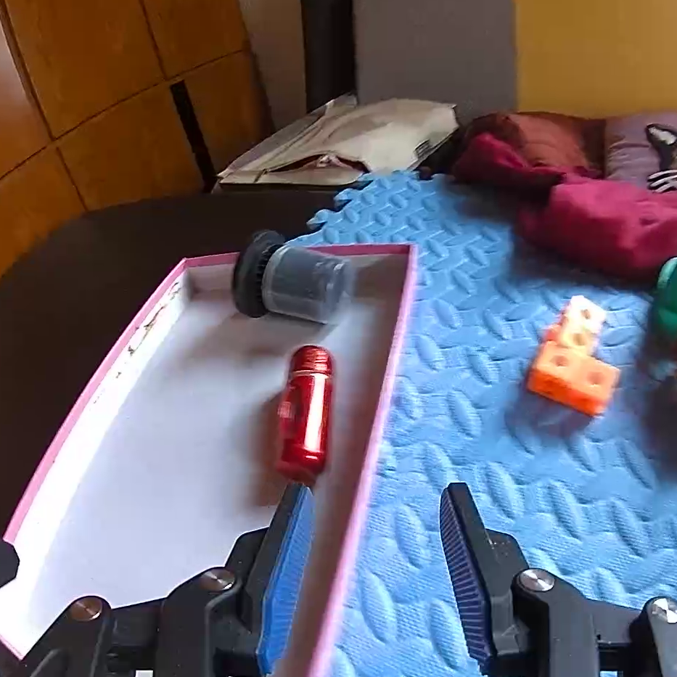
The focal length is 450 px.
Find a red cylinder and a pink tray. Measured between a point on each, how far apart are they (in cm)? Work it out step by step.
Red cylinder: at (306, 401), depth ≈ 21.2 cm
Pink tray: at (141, 496), depth ≈ 21.6 cm
Gap across the image ≈ 11.0 cm
Depth gap = 21.6 − 21.2 = 0.4 cm
Straight-line distance = √(gap across the image² + depth gap²) = √(11.0² + 0.4²) = 11.0 cm
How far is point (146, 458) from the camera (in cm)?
23.4
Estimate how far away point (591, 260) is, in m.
0.28
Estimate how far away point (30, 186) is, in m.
0.69
